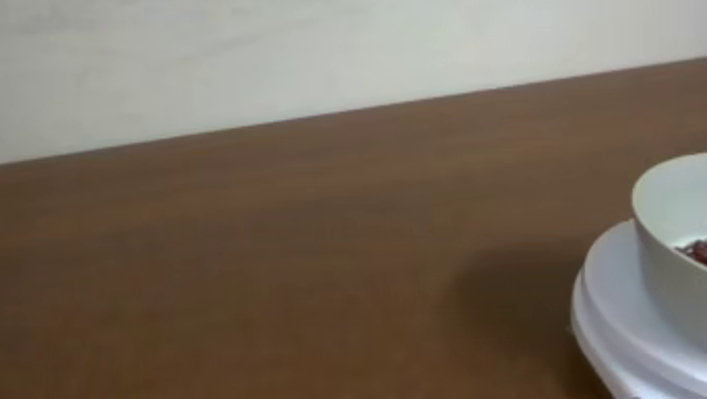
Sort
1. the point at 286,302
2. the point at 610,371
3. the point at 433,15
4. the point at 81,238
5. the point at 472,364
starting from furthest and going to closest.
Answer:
the point at 433,15, the point at 81,238, the point at 286,302, the point at 472,364, the point at 610,371

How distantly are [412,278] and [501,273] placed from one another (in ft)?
0.174

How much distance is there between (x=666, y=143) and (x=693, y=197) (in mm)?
218

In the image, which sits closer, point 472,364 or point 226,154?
point 472,364

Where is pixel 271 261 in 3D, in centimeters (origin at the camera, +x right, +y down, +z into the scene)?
(-5.3, 4.0, 43.2)

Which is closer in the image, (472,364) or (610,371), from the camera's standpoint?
(610,371)

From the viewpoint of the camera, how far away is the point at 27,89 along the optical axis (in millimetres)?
558

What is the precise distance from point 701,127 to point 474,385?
0.358 m

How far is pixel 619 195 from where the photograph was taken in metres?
0.484

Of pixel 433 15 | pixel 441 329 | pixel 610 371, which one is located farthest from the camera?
pixel 433 15

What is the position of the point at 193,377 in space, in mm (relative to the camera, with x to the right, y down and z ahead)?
(-84, 93, 345)

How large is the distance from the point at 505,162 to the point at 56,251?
0.340m

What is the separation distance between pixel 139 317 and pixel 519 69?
442 mm

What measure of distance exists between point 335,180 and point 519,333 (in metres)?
0.207

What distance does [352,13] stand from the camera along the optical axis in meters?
0.598

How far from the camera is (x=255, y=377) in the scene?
13.51 inches

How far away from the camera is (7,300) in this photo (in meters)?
0.406

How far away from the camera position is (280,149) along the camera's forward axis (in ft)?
1.881

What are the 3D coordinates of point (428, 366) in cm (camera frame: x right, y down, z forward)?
(3.8, 8.5, 34.5)

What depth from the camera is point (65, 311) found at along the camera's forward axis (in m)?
0.395

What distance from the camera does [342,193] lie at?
1.652 feet

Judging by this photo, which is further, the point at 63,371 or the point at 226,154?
the point at 226,154

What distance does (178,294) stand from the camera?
1.329 ft
